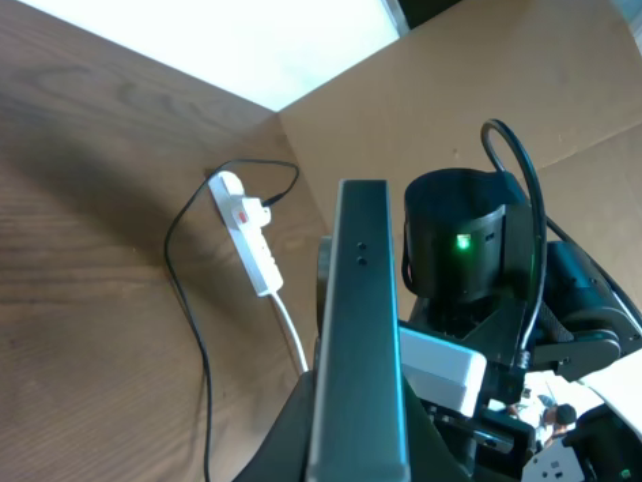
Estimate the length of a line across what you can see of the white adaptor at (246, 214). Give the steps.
True span ≈ 20.9 cm
Opposite edges: (227, 171), (279, 288)
Span in pixels = sqrt((279 - 227)^2 + (288 - 171)^2) = 128 px
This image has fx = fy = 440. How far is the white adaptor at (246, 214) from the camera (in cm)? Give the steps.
Distance from the camera = focal length * true span / span in pixels = 440 * 20.9 / 128 = 71.8 cm
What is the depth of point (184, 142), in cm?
69.7
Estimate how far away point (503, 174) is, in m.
0.26
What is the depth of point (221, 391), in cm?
53.8
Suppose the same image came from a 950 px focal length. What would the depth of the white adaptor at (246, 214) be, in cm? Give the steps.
Distance from the camera = focal length * true span / span in pixels = 950 * 20.9 / 128 = 155.1 cm
